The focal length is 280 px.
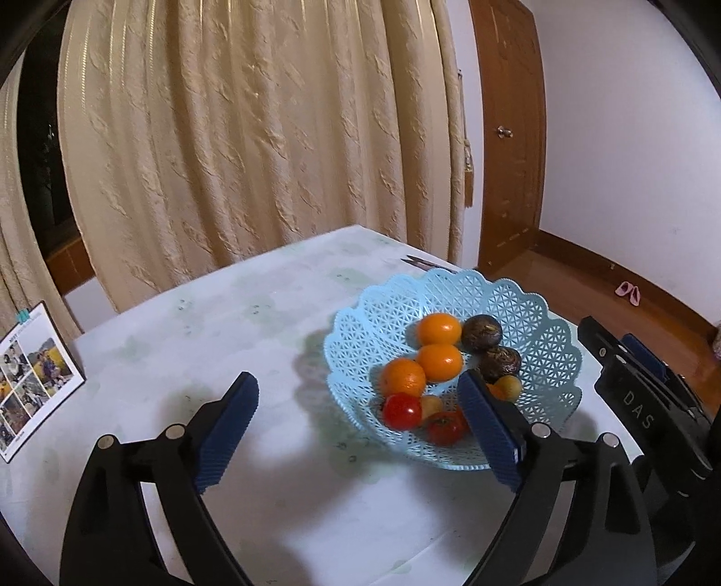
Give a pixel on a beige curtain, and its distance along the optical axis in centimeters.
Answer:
(247, 134), 54.9 centimeters

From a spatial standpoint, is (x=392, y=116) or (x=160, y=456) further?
(x=392, y=116)

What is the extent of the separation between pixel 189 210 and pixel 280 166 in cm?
26.3

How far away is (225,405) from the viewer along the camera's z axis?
79 mm

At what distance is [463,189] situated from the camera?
0.903m

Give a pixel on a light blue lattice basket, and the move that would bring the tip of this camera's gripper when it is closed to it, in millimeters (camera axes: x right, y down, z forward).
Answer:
[532,315], offset (172, -17, 104)

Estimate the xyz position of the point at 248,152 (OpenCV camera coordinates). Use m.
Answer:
(-0.270, -0.359, 0.578)

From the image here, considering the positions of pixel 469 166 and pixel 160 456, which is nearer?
pixel 160 456

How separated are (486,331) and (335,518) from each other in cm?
20.7

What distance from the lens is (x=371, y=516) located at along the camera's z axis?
0.478 feet

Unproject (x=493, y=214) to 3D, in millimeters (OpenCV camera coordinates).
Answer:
(805, -492, 1455)

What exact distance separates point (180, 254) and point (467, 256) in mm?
1363

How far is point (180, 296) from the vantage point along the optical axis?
395 mm

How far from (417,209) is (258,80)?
64.7 cm

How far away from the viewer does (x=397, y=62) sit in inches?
25.26

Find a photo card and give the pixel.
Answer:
(31,378)

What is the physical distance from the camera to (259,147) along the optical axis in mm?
558

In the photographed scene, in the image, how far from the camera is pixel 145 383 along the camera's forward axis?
0.839 ft

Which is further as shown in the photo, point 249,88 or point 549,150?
point 549,150

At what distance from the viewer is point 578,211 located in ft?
5.290

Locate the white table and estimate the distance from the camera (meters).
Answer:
(225,325), 0.340 meters
